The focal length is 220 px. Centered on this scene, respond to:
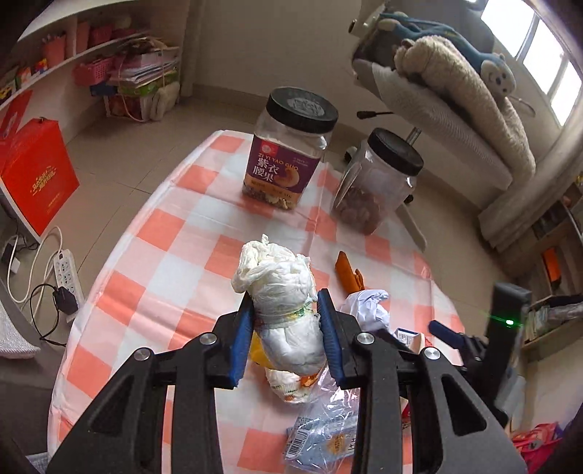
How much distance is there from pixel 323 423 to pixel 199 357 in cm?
18.0

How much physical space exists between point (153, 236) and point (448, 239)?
1204mm

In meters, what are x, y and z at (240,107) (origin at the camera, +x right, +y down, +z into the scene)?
(-0.252, -0.730, 1.053)

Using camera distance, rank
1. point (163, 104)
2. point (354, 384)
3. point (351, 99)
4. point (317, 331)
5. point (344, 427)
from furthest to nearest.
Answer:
point (351, 99) > point (163, 104) > point (344, 427) > point (317, 331) > point (354, 384)

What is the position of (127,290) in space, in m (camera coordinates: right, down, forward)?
(-0.197, 0.060, 0.222)

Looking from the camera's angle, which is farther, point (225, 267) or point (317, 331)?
point (225, 267)

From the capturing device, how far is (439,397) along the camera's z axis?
0.139ft

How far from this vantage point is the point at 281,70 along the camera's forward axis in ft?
2.81

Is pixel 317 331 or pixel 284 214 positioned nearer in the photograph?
pixel 317 331

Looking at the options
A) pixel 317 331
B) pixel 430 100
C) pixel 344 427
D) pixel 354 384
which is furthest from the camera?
pixel 430 100

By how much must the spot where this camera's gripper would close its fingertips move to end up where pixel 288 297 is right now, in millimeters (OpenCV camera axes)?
(1, -10, -32)

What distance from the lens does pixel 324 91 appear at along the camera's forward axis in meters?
0.92

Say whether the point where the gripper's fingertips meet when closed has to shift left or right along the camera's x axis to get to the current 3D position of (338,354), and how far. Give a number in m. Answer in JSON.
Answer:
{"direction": "right", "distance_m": 0.019}

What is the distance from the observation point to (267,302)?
100mm

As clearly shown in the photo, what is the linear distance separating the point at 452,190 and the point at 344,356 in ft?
4.97

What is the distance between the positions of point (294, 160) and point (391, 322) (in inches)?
10.67

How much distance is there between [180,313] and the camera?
0.23 m

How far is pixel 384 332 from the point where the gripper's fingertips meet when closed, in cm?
13.6

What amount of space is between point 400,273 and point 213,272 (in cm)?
30.1

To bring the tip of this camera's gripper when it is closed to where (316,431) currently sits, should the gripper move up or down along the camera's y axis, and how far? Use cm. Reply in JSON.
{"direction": "down", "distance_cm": 14.5}

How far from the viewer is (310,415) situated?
168mm

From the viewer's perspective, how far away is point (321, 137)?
256 mm

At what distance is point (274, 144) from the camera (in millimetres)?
261

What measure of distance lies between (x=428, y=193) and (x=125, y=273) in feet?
4.57

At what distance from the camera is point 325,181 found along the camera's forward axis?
423mm

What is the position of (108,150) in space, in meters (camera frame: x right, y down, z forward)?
(-0.749, -0.382, 0.664)

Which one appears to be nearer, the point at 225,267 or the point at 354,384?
the point at 354,384
